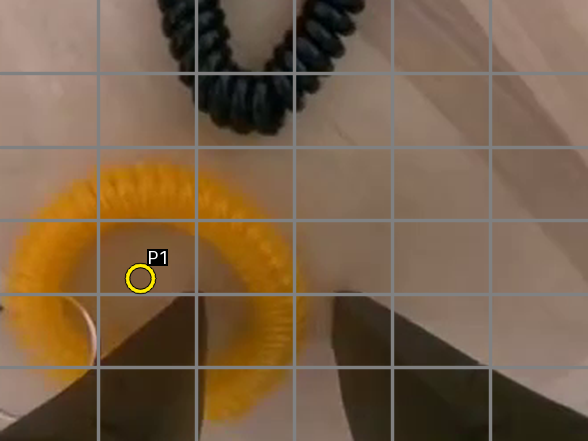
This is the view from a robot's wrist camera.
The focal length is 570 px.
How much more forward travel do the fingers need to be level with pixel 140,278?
16 mm

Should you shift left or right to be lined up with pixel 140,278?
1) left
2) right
1

